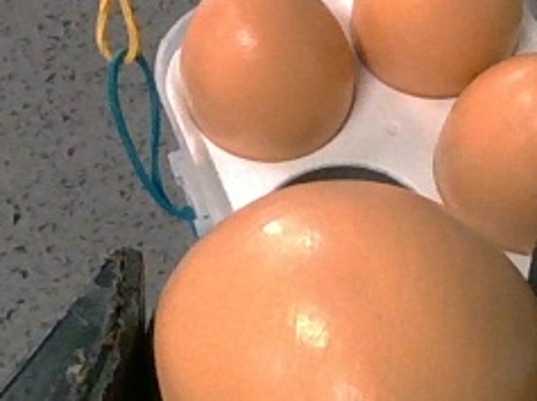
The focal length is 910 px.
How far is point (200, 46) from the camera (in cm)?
20.5
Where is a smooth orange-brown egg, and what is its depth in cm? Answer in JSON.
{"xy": [270, 66], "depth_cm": 20.0}
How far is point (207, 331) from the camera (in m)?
0.084
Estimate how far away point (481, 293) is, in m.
0.083
